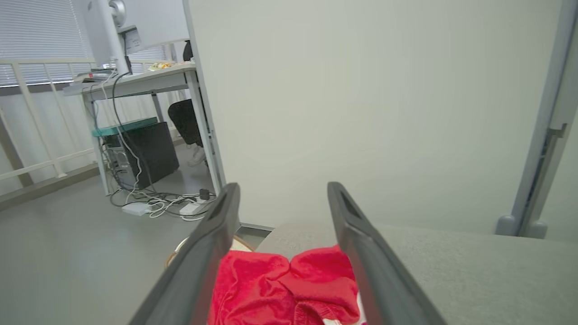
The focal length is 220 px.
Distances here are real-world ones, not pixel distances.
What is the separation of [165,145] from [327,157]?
1.542 meters

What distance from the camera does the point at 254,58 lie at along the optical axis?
0.690 meters

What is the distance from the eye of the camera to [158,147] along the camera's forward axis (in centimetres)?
170.0

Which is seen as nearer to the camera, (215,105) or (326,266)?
(326,266)

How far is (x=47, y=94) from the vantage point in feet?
5.221

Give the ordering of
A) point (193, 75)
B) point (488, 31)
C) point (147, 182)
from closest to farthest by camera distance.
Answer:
1. point (488, 31)
2. point (193, 75)
3. point (147, 182)

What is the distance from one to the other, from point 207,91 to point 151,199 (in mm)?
996

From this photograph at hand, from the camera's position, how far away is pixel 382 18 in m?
0.539

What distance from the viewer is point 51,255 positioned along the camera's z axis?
1.008 m

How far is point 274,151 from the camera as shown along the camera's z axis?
794 mm

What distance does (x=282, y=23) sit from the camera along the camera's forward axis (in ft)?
2.048

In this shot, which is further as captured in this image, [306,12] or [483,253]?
[306,12]

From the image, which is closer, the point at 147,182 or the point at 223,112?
the point at 223,112

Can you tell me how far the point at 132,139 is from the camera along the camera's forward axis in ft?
4.654

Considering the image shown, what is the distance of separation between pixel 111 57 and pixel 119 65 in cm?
6.3

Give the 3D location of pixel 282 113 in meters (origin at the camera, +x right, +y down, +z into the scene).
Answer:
(-0.019, -0.193, 0.728)

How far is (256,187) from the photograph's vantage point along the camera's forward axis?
88.8 centimetres

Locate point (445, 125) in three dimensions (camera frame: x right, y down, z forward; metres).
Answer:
(0.418, -0.124, 0.578)

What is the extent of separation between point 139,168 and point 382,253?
5.597 ft

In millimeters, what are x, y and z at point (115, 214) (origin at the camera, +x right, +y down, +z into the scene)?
(-1087, 267, 1361)

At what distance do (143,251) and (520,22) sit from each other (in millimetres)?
1509

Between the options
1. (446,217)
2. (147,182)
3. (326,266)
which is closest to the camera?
(326,266)

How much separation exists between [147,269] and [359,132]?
1.005 m
